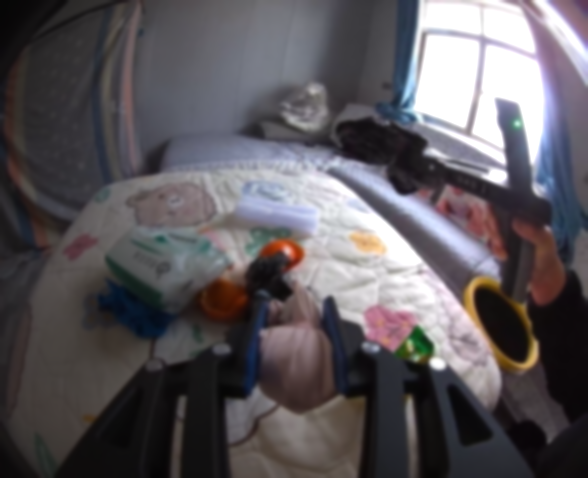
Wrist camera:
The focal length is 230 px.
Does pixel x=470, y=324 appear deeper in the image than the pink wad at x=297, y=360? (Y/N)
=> Y
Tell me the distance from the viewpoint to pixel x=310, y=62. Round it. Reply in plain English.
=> About 163 centimeters.
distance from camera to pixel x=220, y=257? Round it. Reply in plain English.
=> Somewhere near 22 centimeters.
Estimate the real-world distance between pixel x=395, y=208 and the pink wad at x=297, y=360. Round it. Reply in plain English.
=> roughly 99 centimeters
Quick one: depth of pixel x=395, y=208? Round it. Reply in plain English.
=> 93 centimeters or so.
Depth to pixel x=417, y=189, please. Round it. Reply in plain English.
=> 25 centimeters from the camera.
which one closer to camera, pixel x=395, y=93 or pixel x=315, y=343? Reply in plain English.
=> The nearer one is pixel x=315, y=343.
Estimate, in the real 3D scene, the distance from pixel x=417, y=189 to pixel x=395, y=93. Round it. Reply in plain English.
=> Best guess: 188 centimeters.
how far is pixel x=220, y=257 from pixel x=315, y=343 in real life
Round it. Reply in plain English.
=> About 16 centimeters.
